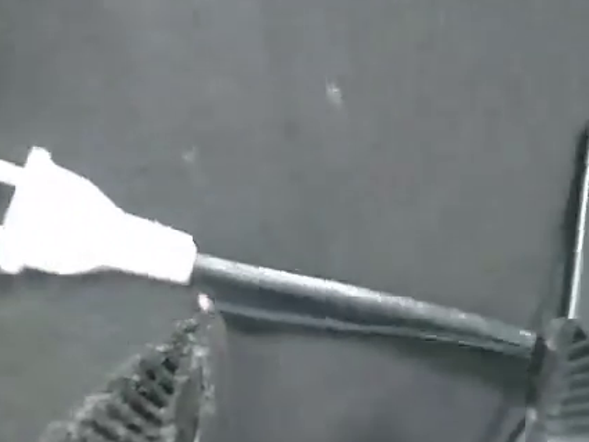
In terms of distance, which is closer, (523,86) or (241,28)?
(241,28)

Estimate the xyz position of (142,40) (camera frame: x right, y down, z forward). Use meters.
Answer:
(-0.035, -0.042, 0.146)

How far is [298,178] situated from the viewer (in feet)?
0.517

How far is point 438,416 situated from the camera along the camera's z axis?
0.168m

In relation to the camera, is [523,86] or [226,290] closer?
[226,290]

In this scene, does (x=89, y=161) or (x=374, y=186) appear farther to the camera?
(x=374, y=186)

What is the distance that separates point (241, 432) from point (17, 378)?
5.3 cm

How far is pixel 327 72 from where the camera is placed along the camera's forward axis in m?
0.161

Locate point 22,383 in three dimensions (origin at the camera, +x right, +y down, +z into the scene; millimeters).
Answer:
(-59, 35, 134)

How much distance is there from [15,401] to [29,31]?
0.264 feet

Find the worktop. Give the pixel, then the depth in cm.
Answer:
(392, 58), 16.8 cm

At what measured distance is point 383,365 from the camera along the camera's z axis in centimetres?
16.3

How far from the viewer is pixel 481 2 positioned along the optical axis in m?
0.178

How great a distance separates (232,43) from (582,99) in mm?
105

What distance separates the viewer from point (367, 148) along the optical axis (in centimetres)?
16.4

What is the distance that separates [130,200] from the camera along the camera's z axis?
143mm

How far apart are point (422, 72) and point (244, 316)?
80mm

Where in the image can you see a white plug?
(81,232)

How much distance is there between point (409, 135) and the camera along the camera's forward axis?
168 mm
